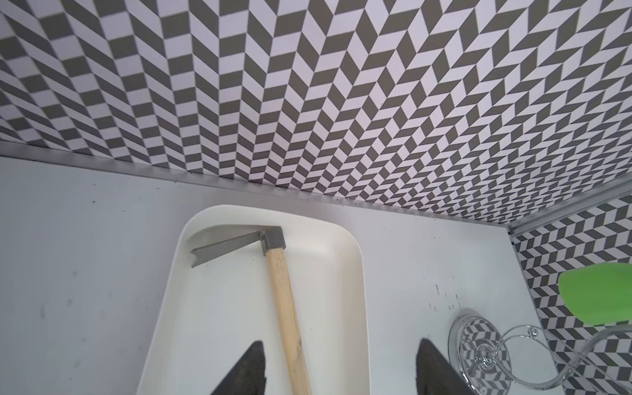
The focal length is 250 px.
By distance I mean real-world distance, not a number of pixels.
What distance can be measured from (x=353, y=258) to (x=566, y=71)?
14.36 inches

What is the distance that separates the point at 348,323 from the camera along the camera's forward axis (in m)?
0.403

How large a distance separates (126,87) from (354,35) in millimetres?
268

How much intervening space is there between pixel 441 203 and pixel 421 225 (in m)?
0.066

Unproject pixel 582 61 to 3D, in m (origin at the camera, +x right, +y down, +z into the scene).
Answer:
(0.317, -0.153, 0.289)

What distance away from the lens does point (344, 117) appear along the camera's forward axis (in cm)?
35.3

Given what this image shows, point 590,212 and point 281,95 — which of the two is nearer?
point 281,95

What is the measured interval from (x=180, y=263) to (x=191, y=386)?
146 mm

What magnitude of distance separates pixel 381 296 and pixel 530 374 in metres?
0.396

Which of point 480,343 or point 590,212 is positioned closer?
point 480,343

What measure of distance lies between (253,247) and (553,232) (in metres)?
0.783

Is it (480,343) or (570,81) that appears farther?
(480,343)

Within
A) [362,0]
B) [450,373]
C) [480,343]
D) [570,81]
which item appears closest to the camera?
[450,373]

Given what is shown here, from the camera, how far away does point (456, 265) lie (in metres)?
0.588

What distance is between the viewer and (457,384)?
0.219ft

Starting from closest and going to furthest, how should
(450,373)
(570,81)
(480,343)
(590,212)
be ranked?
(450,373)
(570,81)
(480,343)
(590,212)

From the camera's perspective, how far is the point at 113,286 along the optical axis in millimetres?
334

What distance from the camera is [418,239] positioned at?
1.890 ft

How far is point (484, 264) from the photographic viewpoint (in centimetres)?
62.8

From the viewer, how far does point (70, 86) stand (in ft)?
0.951

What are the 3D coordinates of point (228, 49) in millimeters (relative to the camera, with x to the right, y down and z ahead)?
(-91, -145, 260)

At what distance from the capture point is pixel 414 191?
543 mm

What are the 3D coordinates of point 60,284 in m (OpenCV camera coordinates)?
(-0.321, 0.103, 0.315)
